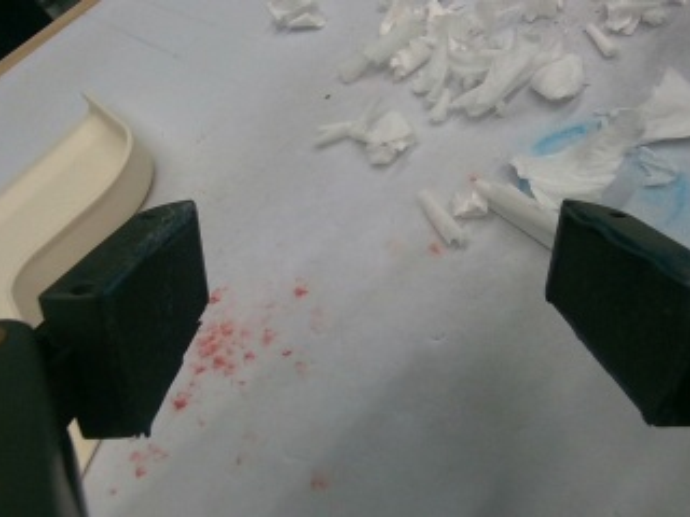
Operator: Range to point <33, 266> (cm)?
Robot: Somewhere near 17.9 centimeters.
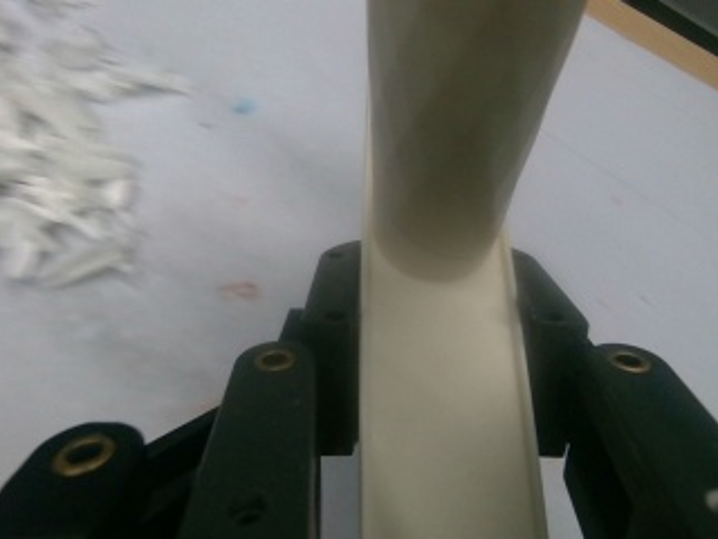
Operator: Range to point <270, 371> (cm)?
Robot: Somewhere near 7.0 centimeters.
